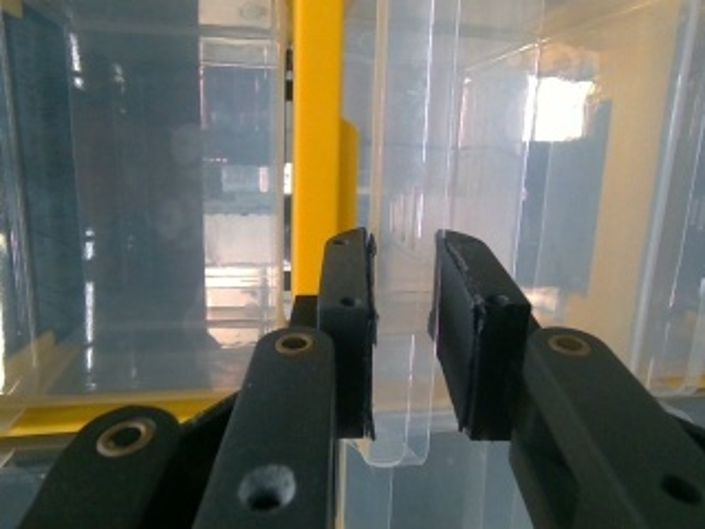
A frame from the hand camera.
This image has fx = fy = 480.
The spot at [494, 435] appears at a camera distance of 84 mm.
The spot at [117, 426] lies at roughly 62 mm from the camera.
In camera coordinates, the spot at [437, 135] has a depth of 99 mm.
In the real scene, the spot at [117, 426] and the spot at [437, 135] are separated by 78 mm, point to point.
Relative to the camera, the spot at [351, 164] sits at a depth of 117 mm.
